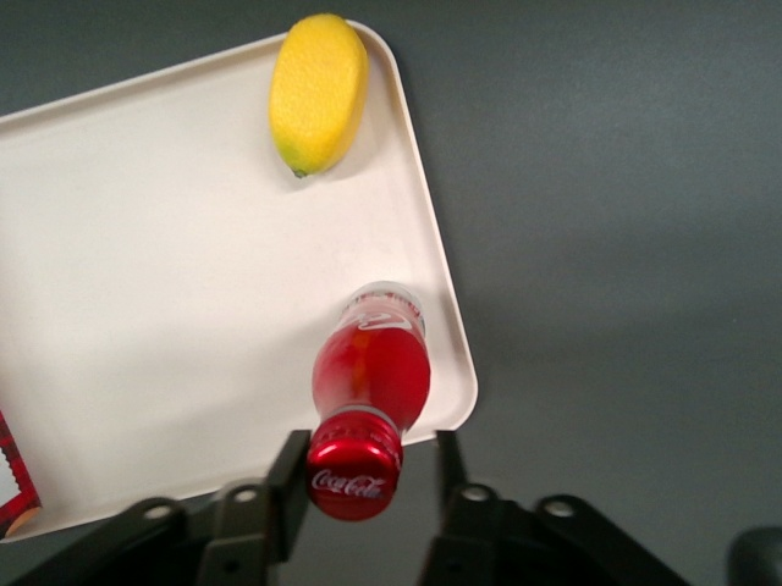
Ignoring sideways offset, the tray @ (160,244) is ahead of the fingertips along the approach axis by 14.6 cm.
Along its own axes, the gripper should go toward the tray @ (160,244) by 13.8 cm left and 6.6 cm up.
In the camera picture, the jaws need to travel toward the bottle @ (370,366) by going up.
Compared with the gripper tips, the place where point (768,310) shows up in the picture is higher.
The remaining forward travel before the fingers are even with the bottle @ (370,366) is 2.8 cm.
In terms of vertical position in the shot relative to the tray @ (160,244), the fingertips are further down.
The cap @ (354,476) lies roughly 2.3 cm from the fingertips.
